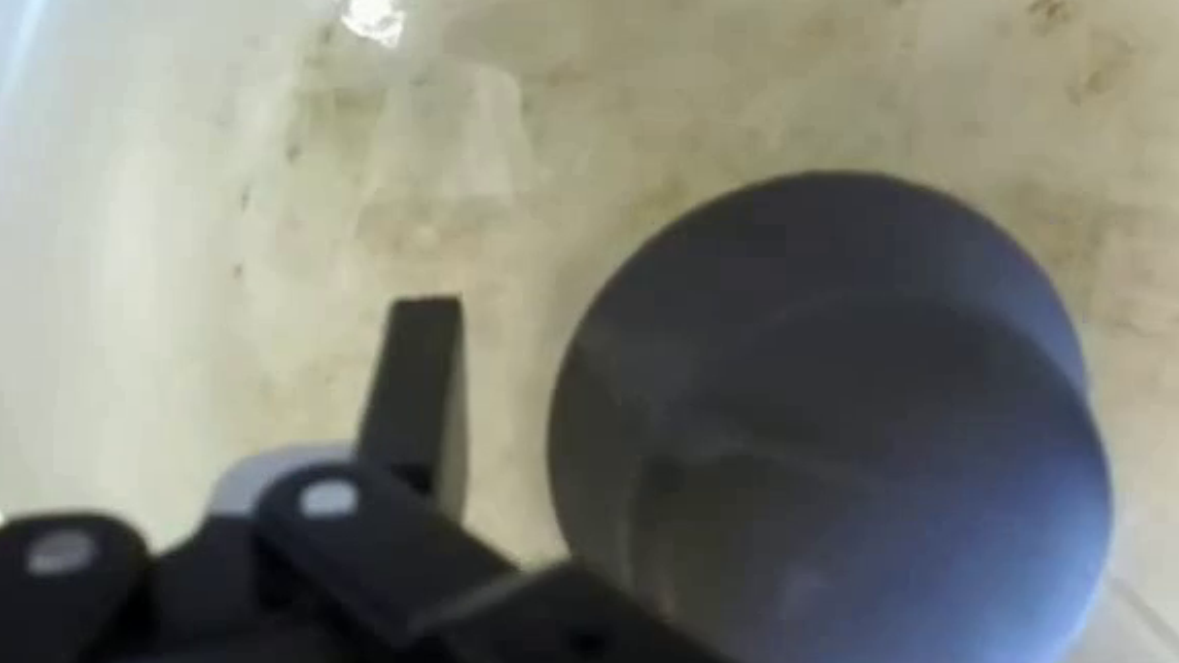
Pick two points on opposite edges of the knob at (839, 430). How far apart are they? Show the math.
Real span ≈ 6.1 cm
Edge pixels: (547, 436), (1097, 426)
Apparent span = √((1097 - 547)² + (436 - 426)²) = 550 px
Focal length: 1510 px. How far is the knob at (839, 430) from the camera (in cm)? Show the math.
Depth = focal length · real span / apparent span = 1510 · 6.1 / 550 = 16.7 cm
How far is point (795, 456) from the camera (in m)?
0.159
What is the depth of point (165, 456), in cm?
27.1
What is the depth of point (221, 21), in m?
0.254
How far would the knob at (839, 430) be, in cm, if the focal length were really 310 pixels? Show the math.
Depth = focal length · real span / apparent span = 310 · 6.1 / 550 = 3.4 cm
